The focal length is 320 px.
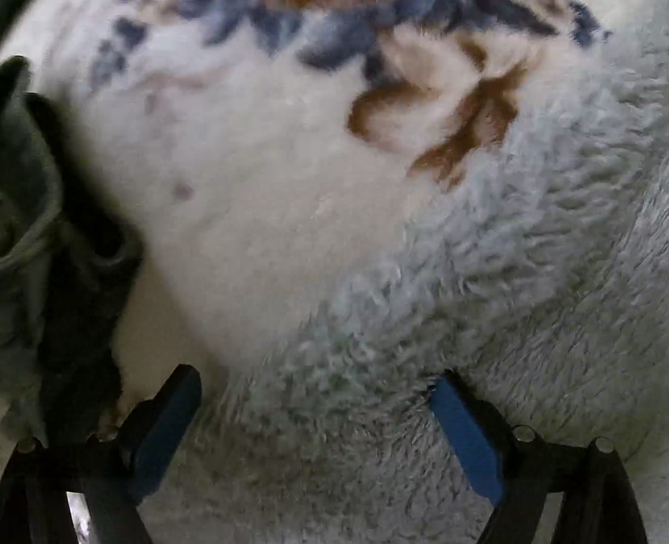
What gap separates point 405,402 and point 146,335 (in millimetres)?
104

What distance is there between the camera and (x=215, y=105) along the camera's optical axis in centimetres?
8.9

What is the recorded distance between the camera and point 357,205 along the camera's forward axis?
0.295 feet

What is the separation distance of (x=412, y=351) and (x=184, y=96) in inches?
4.54

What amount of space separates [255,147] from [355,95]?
0.034 metres

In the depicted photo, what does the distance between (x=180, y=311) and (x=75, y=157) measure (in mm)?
92

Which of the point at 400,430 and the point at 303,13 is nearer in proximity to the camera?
the point at 303,13

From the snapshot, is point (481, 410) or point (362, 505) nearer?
point (481, 410)

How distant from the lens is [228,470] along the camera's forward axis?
118 millimetres

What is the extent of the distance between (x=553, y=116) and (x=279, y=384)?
5.07 inches

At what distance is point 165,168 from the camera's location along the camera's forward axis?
0.097 meters

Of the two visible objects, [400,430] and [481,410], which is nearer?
[481,410]

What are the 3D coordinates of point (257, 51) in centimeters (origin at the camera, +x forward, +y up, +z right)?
(8.3, 7.2, -2.4)

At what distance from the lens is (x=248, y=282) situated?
0.102m

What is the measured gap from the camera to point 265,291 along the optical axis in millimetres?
102

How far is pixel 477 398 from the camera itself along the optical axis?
3.64 inches

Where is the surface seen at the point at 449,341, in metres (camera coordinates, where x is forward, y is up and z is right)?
(0.093, -0.021, 0.036)

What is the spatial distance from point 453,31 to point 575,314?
0.097m

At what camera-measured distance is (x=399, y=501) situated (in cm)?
10.5

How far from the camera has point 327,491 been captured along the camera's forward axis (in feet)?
0.363

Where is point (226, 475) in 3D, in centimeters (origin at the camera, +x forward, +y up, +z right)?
(11.8, -9.4, -4.8)
